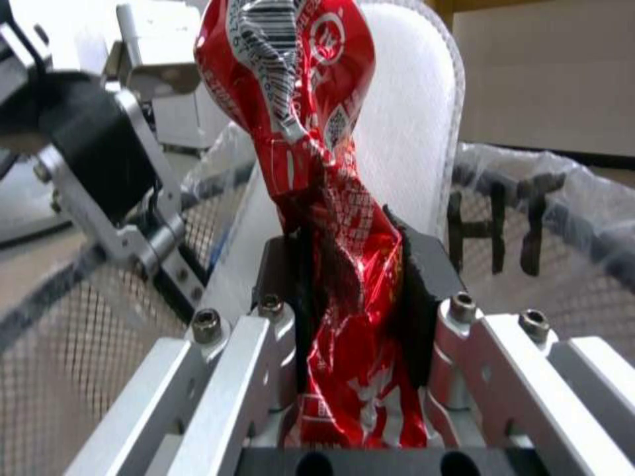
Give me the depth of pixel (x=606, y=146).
61.2 inches

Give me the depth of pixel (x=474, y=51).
71.0 inches

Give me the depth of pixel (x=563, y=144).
64.9 inches

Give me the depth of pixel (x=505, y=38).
67.3 inches

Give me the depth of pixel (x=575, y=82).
62.1 inches

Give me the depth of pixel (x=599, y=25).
58.6 inches

